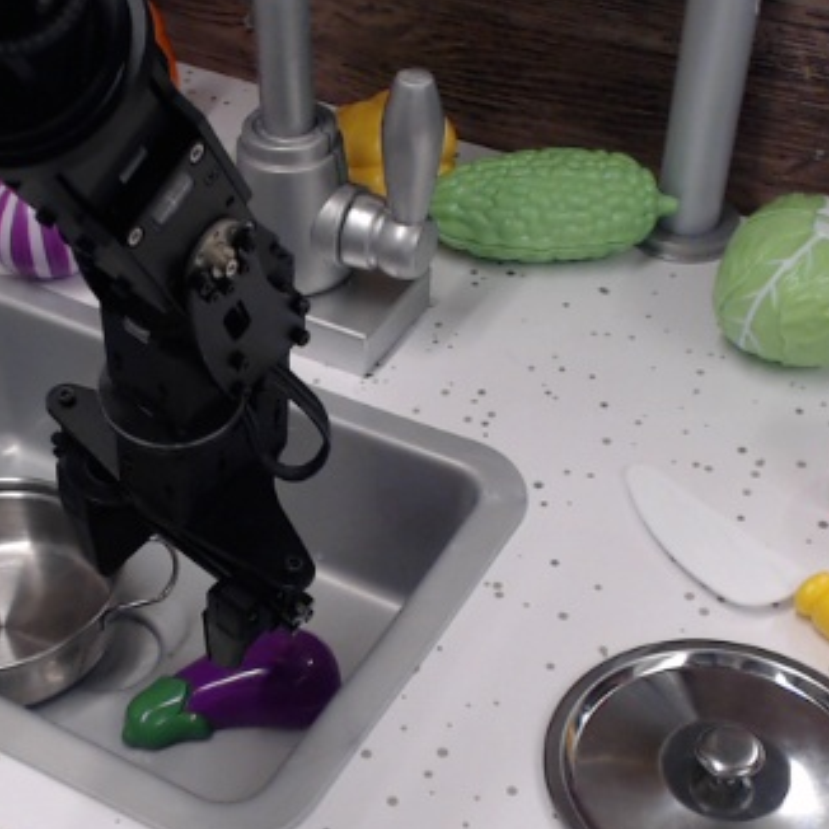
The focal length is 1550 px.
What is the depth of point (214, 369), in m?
0.380
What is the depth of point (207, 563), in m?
0.465
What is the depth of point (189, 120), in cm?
32.2
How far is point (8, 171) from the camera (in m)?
0.282
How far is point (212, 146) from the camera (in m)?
0.328
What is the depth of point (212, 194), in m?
0.338
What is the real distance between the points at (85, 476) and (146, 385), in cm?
7.9
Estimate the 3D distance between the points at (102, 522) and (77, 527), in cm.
0.9
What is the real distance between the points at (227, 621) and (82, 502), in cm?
6.0
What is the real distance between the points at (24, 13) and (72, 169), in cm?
3.3
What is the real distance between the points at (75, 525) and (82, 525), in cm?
0.6
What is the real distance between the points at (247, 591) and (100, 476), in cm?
6.3
